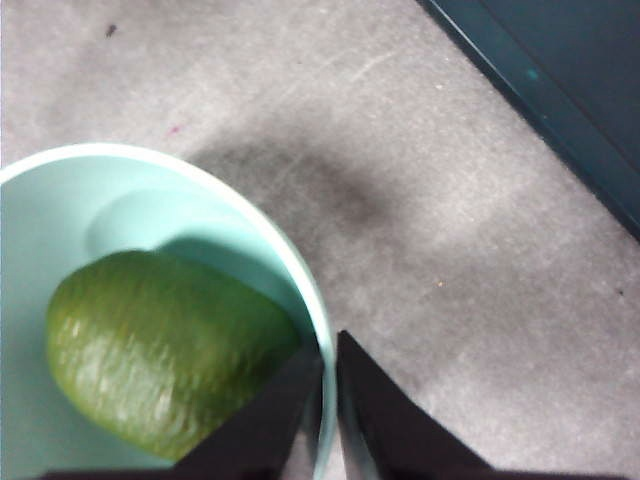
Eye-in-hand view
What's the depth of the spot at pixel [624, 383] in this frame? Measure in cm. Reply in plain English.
Relative to the camera, the spot at pixel [624, 383] sits at a depth of 14.8 cm.
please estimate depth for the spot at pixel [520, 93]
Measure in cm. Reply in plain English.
The spot at pixel [520, 93] sits 14.0 cm from the camera.
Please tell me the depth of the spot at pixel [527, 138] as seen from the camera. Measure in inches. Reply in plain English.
The spot at pixel [527, 138] appears at a camera distance of 5.7 in.
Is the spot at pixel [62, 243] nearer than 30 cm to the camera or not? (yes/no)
yes
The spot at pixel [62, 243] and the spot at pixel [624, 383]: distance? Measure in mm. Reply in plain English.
The estimated distance from the spot at pixel [624, 383] to the spot at pixel [62, 243] is 188 mm.
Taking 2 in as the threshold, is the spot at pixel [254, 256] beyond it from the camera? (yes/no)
yes
